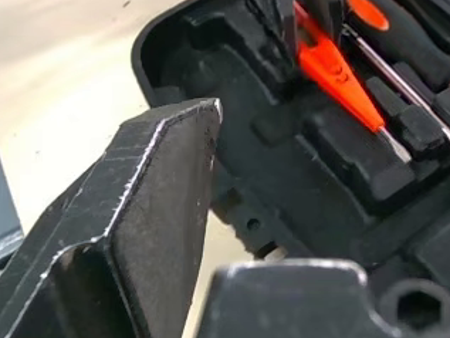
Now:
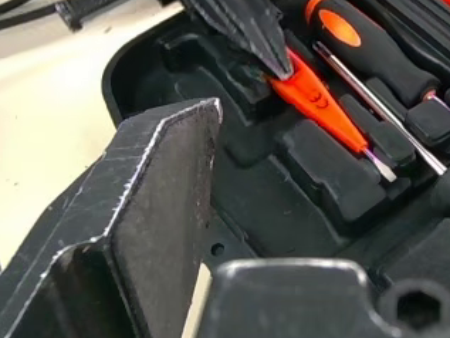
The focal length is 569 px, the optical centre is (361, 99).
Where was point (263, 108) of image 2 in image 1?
[290, 88]
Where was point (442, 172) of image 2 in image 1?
out of view
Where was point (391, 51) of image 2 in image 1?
[417, 36]
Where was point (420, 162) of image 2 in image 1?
[448, 146]
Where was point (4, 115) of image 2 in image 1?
[27, 87]
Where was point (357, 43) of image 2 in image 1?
[384, 27]
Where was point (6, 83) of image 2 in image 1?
[27, 54]
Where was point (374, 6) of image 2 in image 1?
out of view
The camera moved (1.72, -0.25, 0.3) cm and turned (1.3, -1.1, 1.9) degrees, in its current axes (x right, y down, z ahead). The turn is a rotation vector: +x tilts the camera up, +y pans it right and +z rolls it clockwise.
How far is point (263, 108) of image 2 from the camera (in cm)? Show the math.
Match in image 1: (290, 88)
Lens distortion: small
Corrected for the turn = (290, 88) rotated by (-1.3, 1.1, -1.9) degrees = (301, 103)
Disparity in x = 301 - 263 = 38 px
Pixels from centre = 301 - 361 = -60 px
Depth = (focal length * move right - pixels from centre * move ahead) / disparity = (569 * 1.72 - (-60) * 0.3) / 38 = (978.68 - (-18)) / 38 = 996.68 / 38 = 26.2 cm
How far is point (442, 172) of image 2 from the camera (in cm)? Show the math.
Match in image 1: out of view, so can't triangulate
Depth by eye ≈ 22.5 cm
